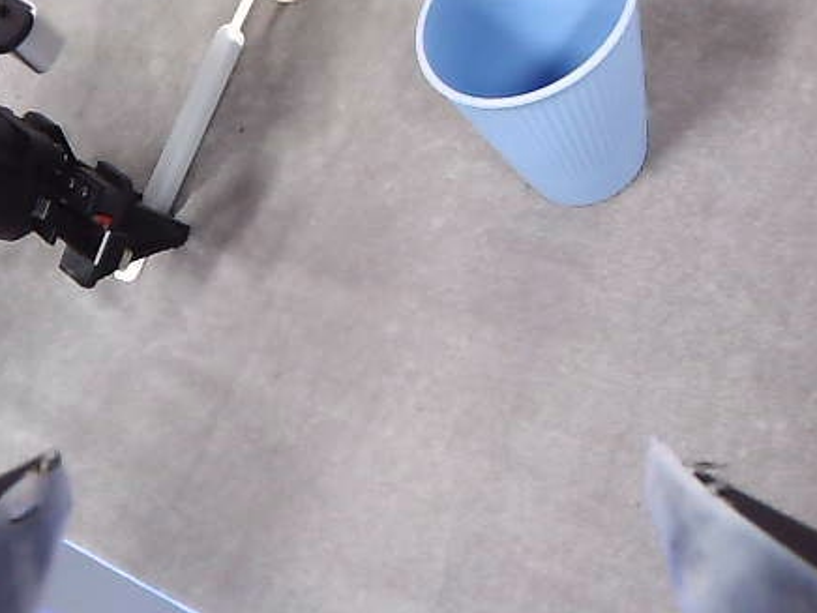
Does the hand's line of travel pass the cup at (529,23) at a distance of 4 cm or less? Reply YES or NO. NO.
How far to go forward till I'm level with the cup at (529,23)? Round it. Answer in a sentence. Along where the gripper points, the separation between its tips and the cup at (529,23) is 27 cm.
